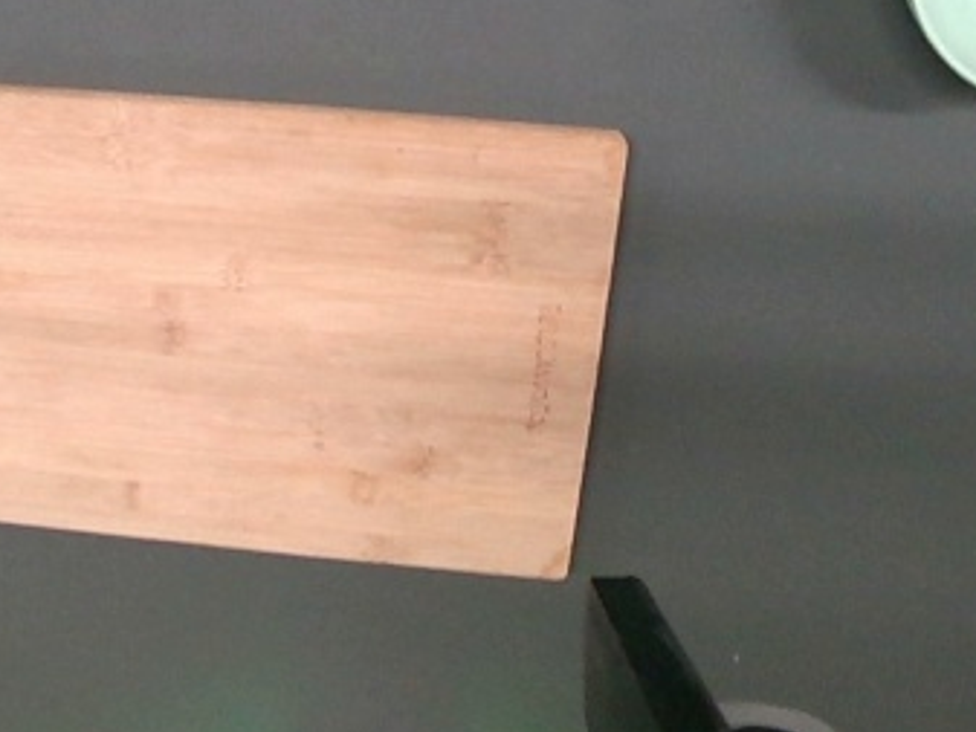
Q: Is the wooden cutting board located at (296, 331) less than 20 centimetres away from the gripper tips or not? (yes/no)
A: No
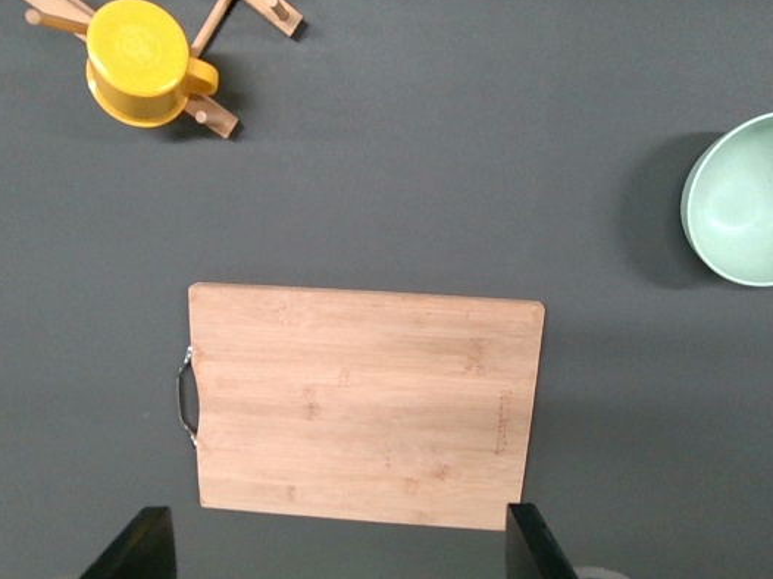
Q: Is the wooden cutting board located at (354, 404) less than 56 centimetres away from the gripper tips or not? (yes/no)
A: Yes
